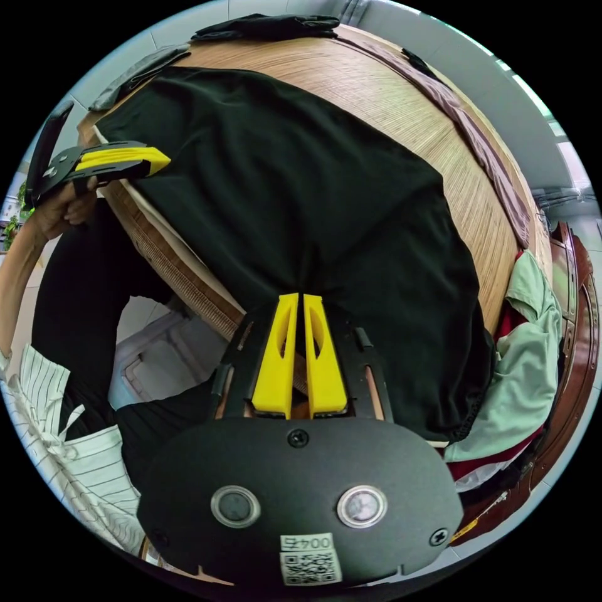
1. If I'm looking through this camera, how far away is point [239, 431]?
~46 mm.
